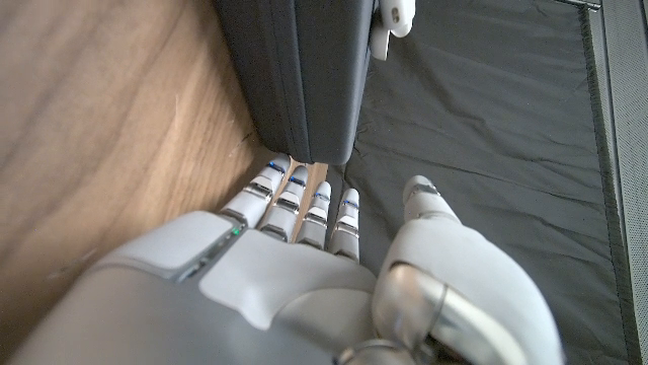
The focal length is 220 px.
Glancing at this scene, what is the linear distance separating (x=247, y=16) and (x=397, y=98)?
0.70 meters

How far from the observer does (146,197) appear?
0.09 metres

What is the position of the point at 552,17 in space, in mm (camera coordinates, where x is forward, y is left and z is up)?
(839, -836, 595)

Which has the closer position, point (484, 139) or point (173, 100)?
point (173, 100)

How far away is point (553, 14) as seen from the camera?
0.84 m

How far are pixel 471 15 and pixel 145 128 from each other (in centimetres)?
109.7

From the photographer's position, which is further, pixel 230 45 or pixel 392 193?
pixel 392 193

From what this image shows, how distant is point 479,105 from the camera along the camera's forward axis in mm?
714

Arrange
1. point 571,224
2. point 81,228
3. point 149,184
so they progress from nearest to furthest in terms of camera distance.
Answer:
point 81,228
point 149,184
point 571,224

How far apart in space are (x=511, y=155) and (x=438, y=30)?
1.528 feet

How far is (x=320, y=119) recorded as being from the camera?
0.423 ft

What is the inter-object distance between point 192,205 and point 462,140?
29.44 inches

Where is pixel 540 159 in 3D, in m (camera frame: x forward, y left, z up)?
(0.668, -0.630, 0.085)

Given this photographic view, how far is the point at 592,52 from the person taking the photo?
79.2 cm

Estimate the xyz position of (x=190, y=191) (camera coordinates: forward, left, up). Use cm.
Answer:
(11.7, 7.1, 0.0)

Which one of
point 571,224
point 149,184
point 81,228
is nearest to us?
point 81,228

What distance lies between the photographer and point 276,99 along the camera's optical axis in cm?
12.3

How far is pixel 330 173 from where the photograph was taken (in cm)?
64.2

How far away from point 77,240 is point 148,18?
7.4 centimetres

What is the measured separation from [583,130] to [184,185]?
3.495 ft

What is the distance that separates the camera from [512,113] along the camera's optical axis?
712 millimetres

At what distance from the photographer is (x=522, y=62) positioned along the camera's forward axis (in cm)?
77.2

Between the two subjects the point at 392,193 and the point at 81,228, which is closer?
the point at 81,228
